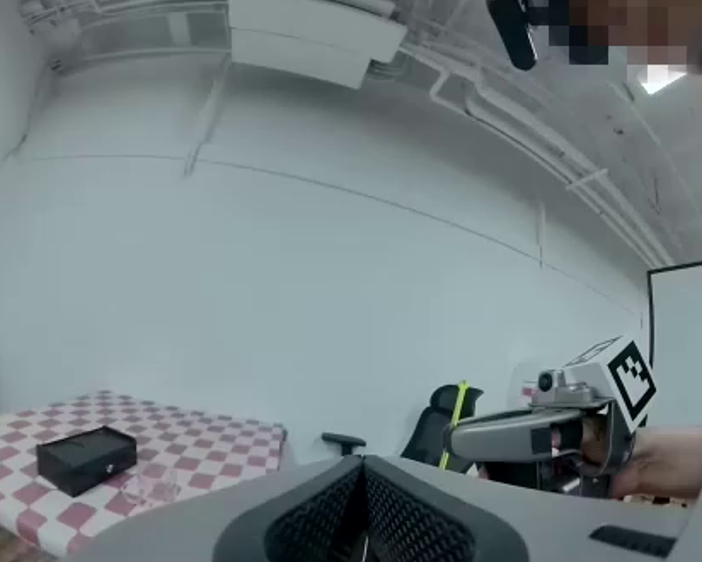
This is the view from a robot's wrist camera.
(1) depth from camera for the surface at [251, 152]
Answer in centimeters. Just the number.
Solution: 149.9
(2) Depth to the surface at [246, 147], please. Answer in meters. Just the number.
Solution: 1.502
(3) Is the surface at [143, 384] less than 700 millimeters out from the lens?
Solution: no
